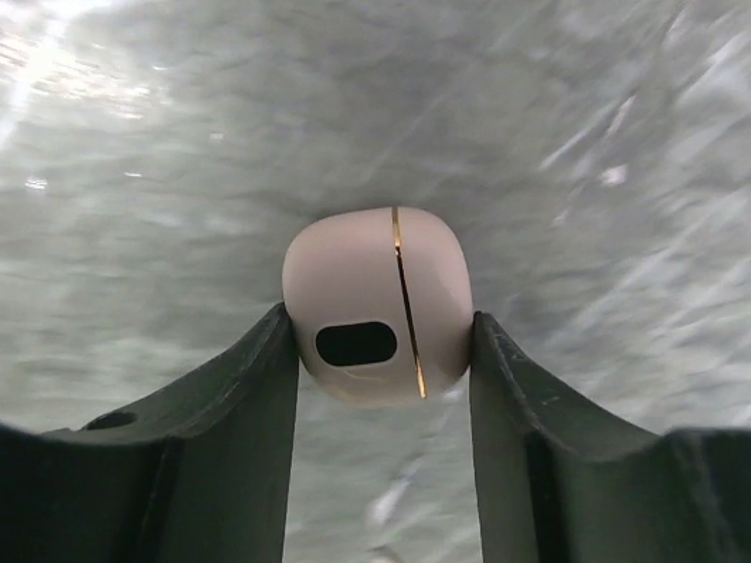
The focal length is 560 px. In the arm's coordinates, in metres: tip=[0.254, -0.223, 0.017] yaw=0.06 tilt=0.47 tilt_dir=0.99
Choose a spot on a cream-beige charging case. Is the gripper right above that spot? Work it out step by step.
Cream-beige charging case: at (376, 280)
Where the gripper would land: (391, 320)
Gap right in the image ~ -0.006 m
Gap up in the image ~ 0.020 m
Image right, in the arm's axes = (cos(yaw), sin(yaw)) = (cos(0.06), sin(0.06)) = (0.998, 0.060)
Image up, in the arm's axes = (-sin(yaw), cos(yaw)) = (-0.060, 0.998)
Move = gap right * image right + gap up * image up = -0.006 * (0.998, 0.060) + 0.020 * (-0.060, 0.998) = (-0.007, 0.020) m
New position = tip + move = (0.254, -0.223) + (-0.007, 0.020) = (0.247, -0.203) m
Length of the move = sqrt((-0.007)**2 + 0.020**2) = 0.021 m
Lined up (within 0.02 m)? 0.021 >= 0.02, so no
